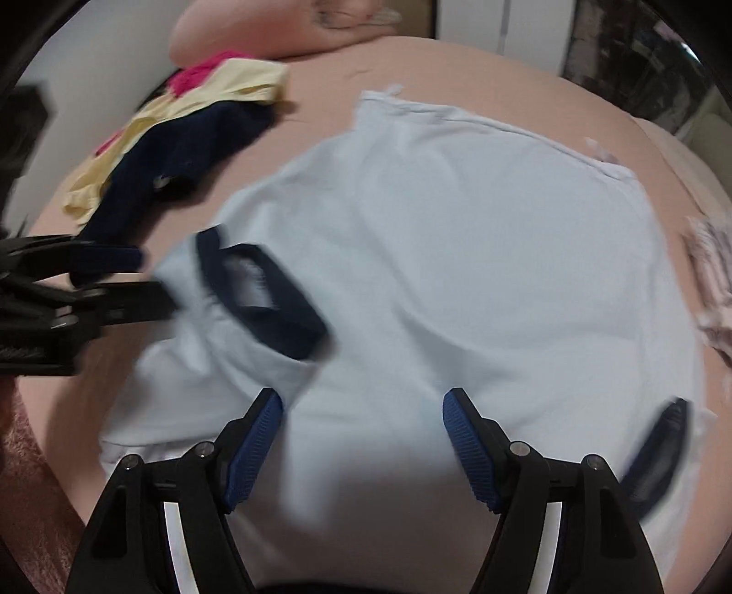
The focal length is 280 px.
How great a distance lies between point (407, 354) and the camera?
138 millimetres

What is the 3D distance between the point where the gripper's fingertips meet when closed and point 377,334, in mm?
29

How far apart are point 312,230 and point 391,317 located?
0.254 ft

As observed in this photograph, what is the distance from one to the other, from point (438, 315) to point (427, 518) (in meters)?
0.10

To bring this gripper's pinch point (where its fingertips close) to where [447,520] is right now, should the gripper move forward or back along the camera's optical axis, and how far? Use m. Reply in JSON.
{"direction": "back", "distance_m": 0.031}

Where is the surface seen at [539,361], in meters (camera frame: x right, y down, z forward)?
(0.098, 0.027, 0.133)

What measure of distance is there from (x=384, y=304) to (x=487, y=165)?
0.18 metres

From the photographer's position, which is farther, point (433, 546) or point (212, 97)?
point (212, 97)

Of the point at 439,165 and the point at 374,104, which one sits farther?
the point at 374,104

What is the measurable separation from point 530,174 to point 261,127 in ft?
0.93

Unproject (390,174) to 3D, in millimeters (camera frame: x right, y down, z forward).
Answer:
(21, -110, 205)

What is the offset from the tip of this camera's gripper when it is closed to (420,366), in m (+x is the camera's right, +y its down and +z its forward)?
(0.027, -0.010, 0.006)

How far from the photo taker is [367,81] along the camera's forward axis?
0.34m

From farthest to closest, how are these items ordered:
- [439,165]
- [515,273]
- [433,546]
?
1. [439,165]
2. [515,273]
3. [433,546]

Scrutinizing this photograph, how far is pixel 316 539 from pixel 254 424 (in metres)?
0.07

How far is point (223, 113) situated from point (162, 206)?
11.2 cm

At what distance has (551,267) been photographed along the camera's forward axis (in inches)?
6.36

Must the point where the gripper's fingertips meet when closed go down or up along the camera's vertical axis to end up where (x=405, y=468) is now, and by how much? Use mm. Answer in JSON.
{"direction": "down", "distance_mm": 35}

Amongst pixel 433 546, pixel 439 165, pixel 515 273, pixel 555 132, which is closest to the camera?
pixel 433 546

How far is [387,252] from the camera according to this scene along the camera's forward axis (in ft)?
0.55

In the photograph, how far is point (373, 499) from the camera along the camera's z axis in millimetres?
106

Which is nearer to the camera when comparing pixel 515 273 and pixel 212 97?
pixel 515 273

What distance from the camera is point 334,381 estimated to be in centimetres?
13.2

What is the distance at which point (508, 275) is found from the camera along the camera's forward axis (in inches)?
6.25

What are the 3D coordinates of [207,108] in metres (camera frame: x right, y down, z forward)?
(-0.163, -0.213, 0.199)

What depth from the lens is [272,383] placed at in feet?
0.41

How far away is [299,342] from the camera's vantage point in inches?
4.94
